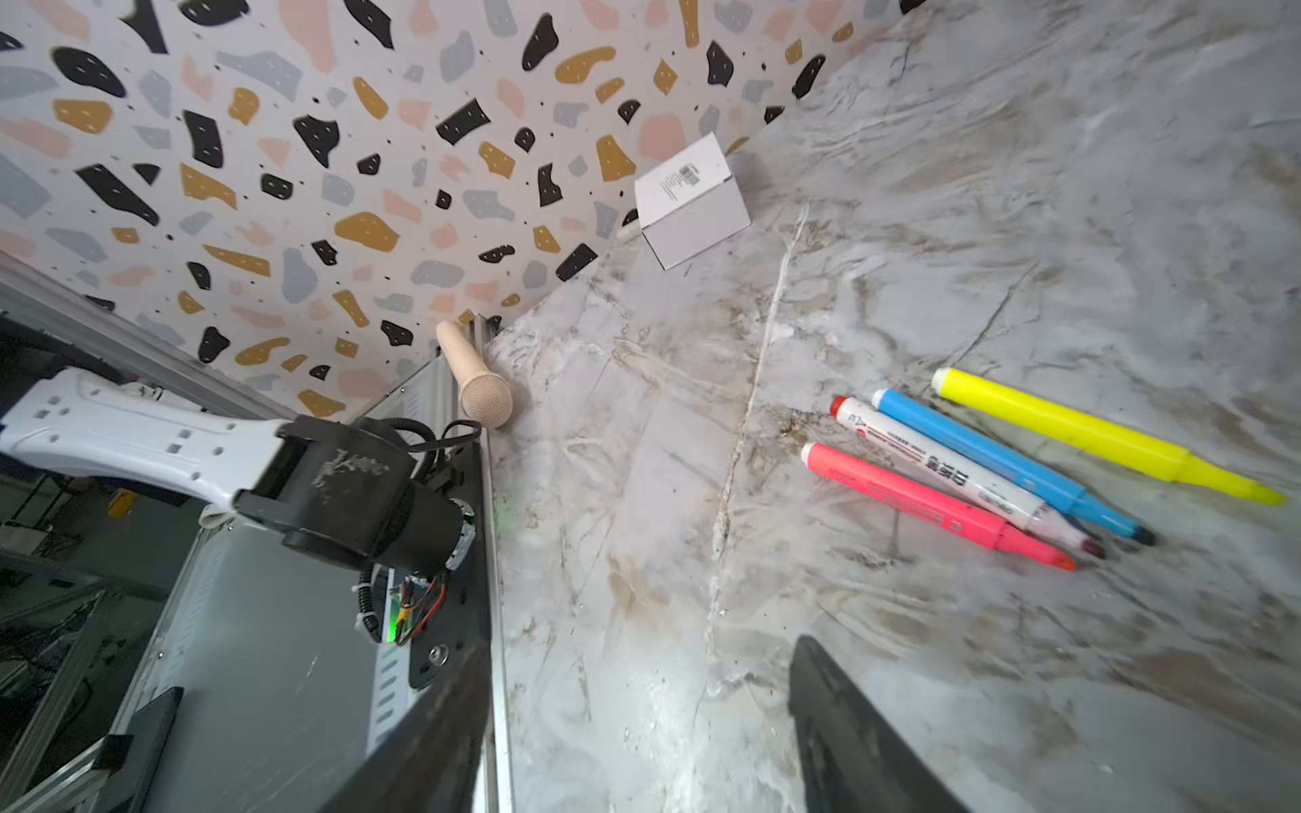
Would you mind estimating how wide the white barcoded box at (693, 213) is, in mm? 89 millimeters
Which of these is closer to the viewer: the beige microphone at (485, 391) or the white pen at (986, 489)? The white pen
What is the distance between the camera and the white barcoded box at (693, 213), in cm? 41.1 centimeters
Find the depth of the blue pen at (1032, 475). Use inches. 8.2 inches
